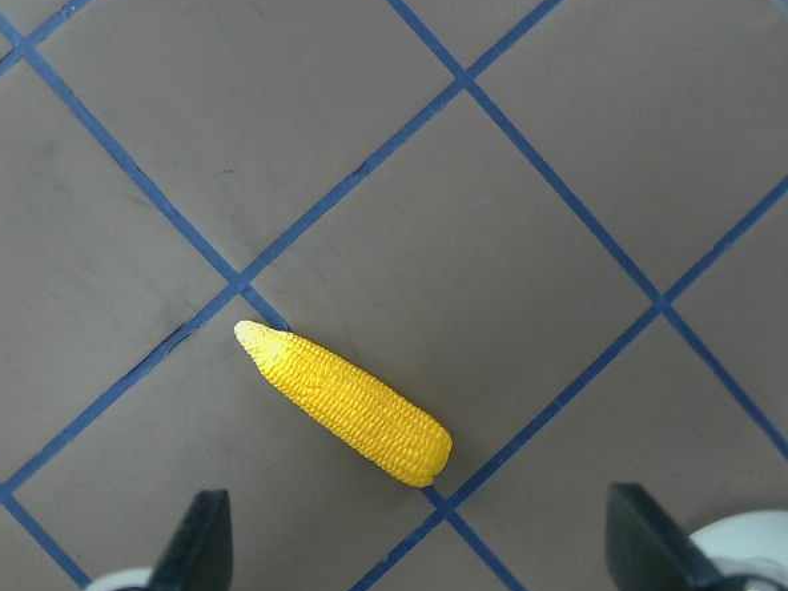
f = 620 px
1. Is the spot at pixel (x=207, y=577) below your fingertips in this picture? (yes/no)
Yes.
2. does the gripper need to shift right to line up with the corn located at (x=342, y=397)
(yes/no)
no
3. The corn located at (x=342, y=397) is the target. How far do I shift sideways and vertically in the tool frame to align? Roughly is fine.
Move the gripper 0.03m to the left and 0.06m down.
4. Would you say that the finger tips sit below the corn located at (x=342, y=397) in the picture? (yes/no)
Yes.
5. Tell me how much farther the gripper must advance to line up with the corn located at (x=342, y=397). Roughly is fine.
0.27m along the approach axis.
